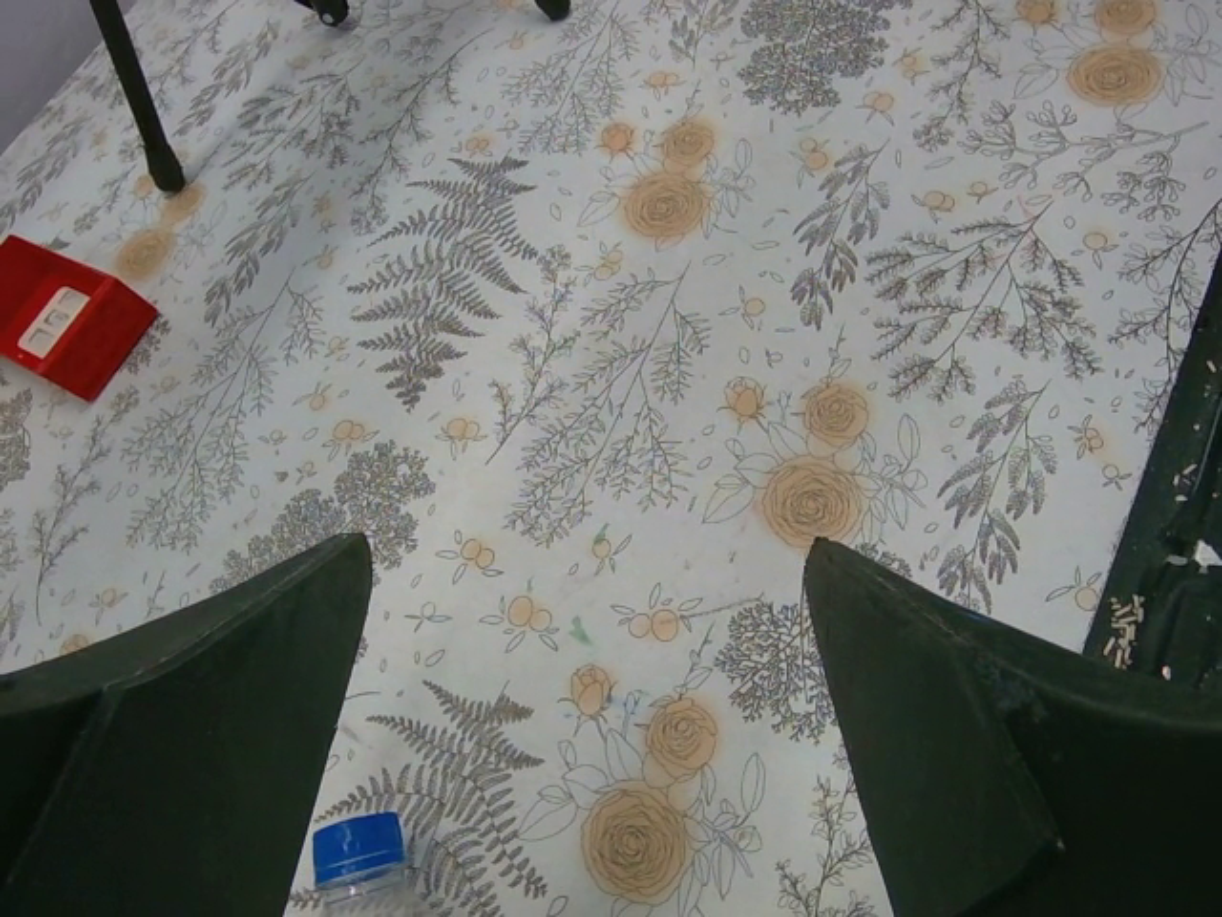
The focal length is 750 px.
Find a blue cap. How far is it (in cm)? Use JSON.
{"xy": [367, 841], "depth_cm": 25.2}
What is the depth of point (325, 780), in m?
0.304
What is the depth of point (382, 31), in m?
0.477
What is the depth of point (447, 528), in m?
0.336
